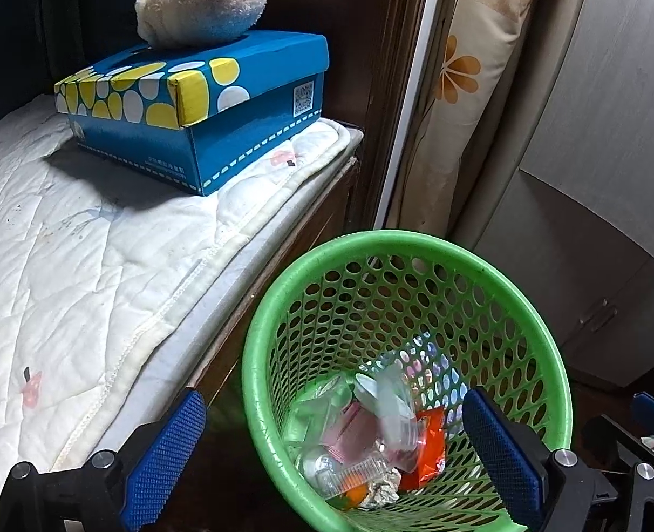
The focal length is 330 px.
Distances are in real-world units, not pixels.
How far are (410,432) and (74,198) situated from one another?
430 mm

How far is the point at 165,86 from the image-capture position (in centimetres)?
14.6

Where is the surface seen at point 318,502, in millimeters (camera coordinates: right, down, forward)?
(-5, 123, 142)

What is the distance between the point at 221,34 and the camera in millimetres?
191

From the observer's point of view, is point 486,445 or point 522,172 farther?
point 522,172

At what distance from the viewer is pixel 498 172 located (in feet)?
1.87

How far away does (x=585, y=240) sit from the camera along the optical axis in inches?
18.82

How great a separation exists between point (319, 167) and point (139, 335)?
0.17m

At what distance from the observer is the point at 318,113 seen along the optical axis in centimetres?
28.8

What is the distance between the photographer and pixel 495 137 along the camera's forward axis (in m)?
0.65

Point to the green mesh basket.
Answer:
[386, 244]

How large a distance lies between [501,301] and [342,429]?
230 mm

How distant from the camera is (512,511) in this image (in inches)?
2.36

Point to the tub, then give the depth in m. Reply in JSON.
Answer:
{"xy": [386, 401], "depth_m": 0.384}

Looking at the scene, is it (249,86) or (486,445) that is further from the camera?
(249,86)

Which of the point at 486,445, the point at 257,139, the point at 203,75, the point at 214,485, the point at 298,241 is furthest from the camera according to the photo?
the point at 214,485

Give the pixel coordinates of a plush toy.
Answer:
[203, 1]

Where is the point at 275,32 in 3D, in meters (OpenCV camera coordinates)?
(-0.045, -0.204, 0.235)

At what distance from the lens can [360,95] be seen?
11.28 inches

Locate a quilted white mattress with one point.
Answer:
(35, 282)

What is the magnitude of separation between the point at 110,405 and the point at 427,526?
0.781 ft

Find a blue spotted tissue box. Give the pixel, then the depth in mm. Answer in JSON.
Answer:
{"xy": [192, 109], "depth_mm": 159}
